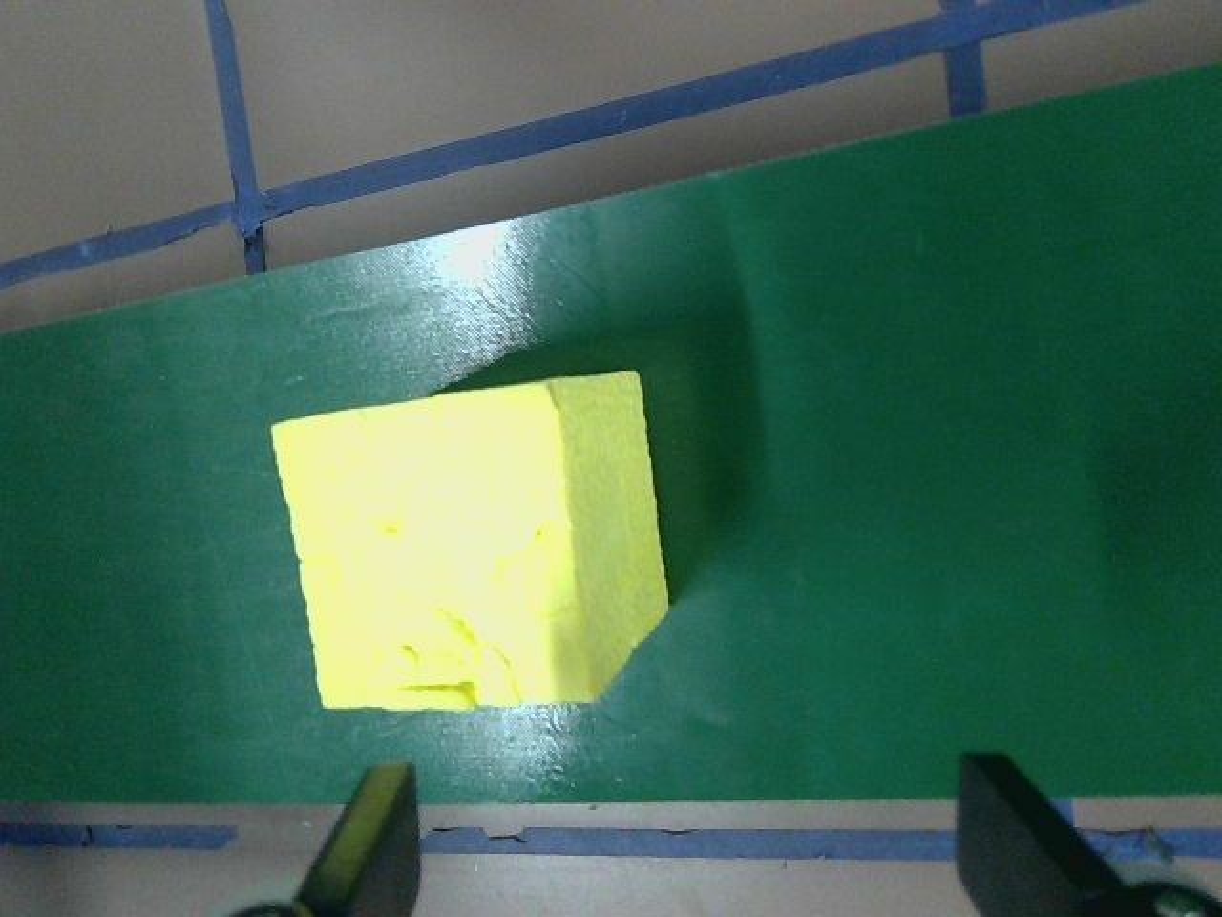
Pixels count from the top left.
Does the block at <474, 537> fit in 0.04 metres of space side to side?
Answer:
no
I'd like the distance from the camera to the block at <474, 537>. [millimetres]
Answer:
That's 162 millimetres.
